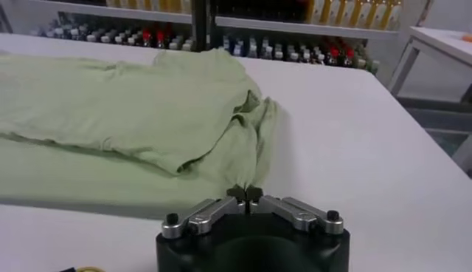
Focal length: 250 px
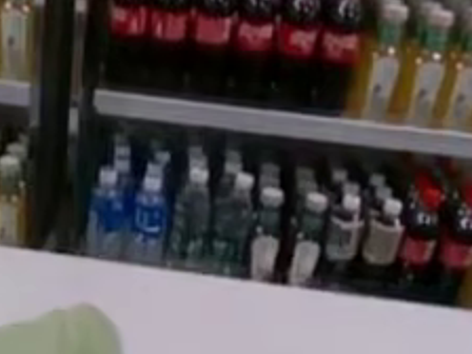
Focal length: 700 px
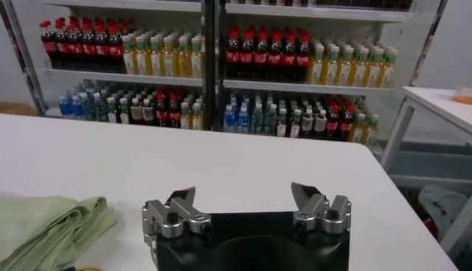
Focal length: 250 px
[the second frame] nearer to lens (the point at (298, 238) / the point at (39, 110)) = The point at (39, 110).
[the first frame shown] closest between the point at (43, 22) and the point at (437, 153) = The point at (437, 153).
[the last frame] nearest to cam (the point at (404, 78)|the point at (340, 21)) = The point at (404, 78).
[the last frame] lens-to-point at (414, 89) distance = 106 centimetres.
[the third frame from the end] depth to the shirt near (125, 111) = 33 centimetres.
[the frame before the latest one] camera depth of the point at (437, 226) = 130 centimetres.
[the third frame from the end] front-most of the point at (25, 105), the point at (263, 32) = The point at (25, 105).
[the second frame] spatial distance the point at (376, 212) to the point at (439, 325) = 81 centimetres.
